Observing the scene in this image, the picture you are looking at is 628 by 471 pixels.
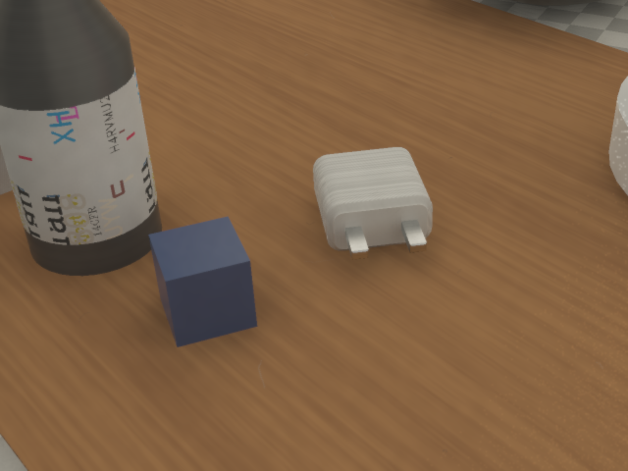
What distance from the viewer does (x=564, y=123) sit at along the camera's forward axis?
0.438 metres

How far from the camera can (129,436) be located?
11.28 inches

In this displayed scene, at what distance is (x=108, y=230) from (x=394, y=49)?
23.4cm

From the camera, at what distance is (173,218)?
0.386m

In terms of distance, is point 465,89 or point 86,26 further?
point 465,89

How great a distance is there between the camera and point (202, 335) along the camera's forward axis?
0.320m

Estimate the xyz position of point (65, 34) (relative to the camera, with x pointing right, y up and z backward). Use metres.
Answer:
(-0.084, 0.068, -0.309)

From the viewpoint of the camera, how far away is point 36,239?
353 mm

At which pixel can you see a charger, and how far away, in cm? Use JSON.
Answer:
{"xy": [372, 200], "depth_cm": 35.0}

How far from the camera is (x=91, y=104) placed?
0.319 m

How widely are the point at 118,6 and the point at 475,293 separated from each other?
0.359m

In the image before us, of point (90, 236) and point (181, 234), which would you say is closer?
point (181, 234)

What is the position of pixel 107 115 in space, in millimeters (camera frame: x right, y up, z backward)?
(-73, 43, -325)

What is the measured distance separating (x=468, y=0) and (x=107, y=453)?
0.395m

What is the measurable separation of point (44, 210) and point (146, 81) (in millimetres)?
174

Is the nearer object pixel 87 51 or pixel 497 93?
pixel 87 51

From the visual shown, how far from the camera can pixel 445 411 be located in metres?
0.289

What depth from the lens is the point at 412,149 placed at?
424 millimetres
